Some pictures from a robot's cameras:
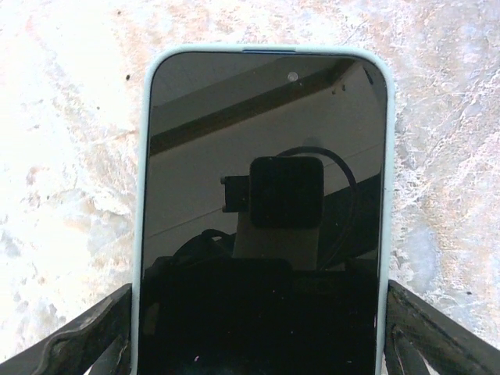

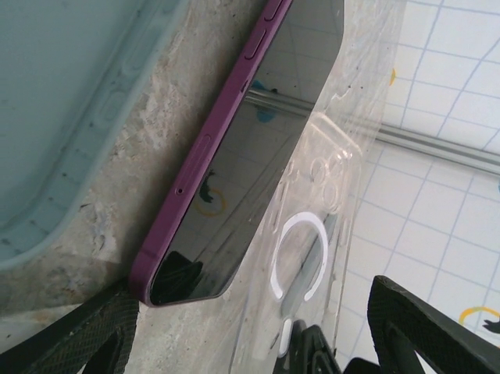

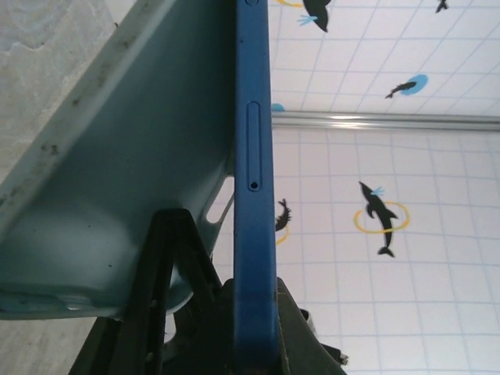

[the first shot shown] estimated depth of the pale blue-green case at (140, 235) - 9.3 cm
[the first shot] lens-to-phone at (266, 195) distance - 9.2 cm
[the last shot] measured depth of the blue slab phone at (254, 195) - 7.4 cm
